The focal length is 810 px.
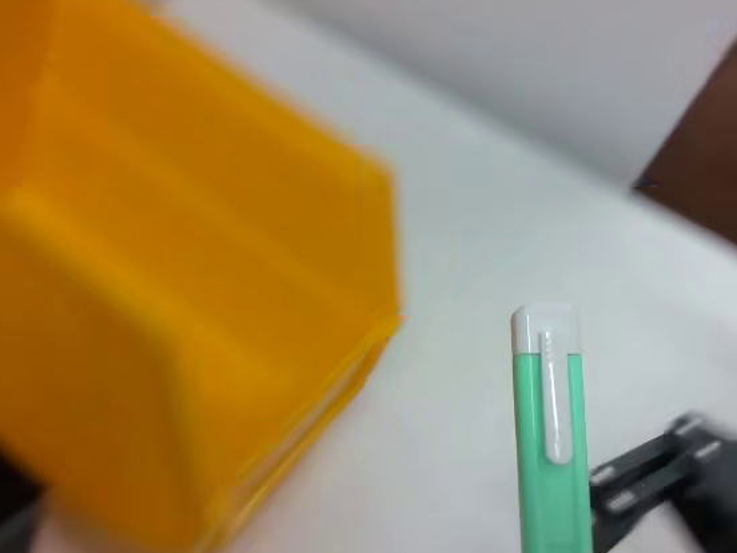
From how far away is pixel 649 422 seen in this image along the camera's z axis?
464 mm

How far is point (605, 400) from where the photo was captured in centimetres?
46.5

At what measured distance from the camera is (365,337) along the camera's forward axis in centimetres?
34.6

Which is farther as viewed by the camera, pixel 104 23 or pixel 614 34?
pixel 614 34

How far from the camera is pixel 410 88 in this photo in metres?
0.663

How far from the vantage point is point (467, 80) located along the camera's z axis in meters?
0.739

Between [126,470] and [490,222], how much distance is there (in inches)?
13.56

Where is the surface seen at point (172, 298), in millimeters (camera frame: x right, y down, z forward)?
(-97, 11, 401)

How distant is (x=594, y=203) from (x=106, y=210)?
1.238 feet

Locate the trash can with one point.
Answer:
(166, 309)

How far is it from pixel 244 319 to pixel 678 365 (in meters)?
0.285

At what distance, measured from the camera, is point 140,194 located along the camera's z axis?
0.391 m

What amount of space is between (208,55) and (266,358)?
0.460 ft

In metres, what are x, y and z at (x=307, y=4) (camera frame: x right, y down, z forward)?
(-0.054, -0.242, 0.733)

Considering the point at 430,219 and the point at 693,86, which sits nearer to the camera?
the point at 430,219

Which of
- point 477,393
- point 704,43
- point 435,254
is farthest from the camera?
point 704,43

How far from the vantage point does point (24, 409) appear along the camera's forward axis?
28.4 cm

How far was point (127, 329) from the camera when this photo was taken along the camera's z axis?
0.240 m
